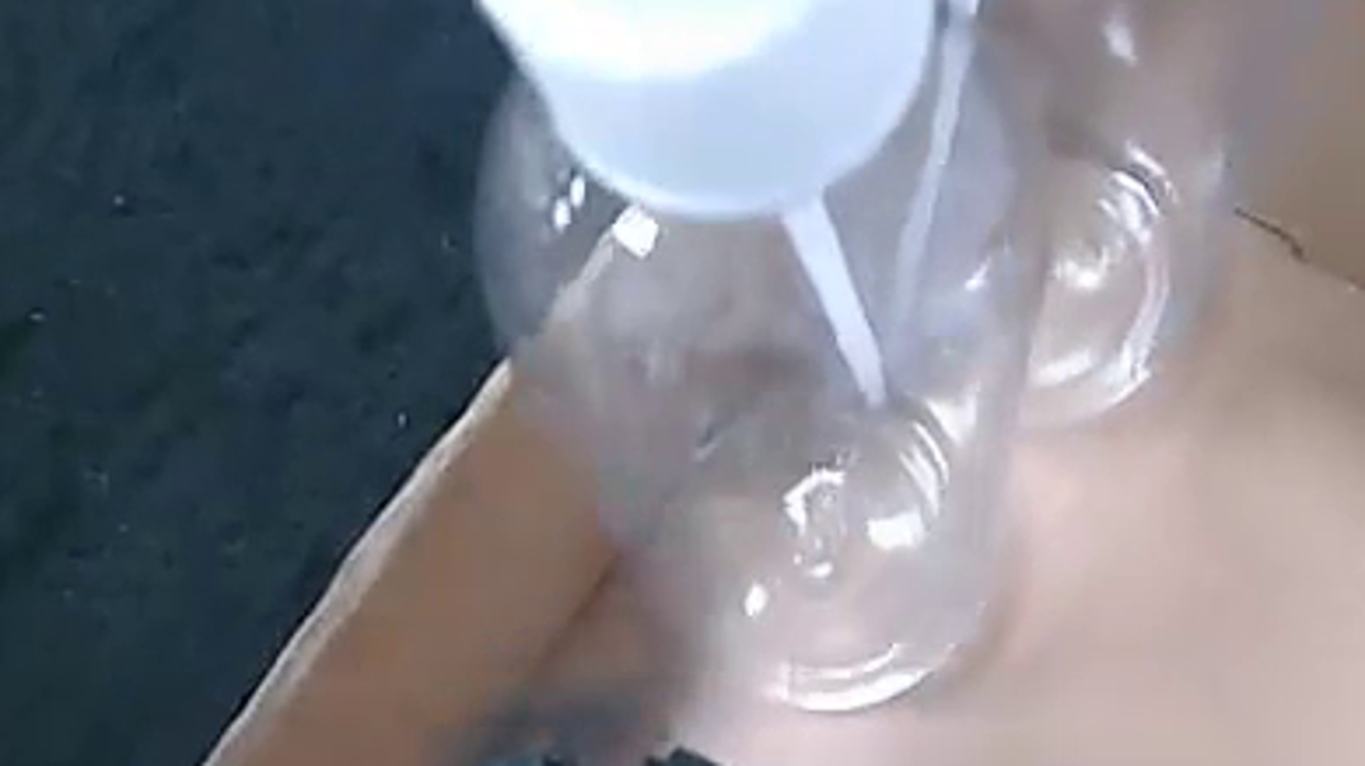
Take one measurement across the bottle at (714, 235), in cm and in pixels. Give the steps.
Actual span ≈ 3.9 cm
Edges: (481, 264), (1030, 198)
Apparent span = √((1030 - 481)² + (264 - 198)²) = 553 px
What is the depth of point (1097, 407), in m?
0.190
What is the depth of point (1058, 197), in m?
0.191
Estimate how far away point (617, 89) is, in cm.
8.0
